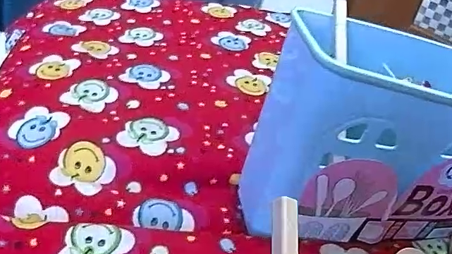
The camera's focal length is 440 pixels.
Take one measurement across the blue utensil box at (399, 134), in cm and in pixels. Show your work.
Physical span ≈ 12.6 cm
Edges: (372, 242), (424, 38)
Span in the image = √((424 - 372)² + (242 - 38)²) = 211 px
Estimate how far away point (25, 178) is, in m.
0.214
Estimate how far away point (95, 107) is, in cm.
27.2
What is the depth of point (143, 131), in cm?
27.0
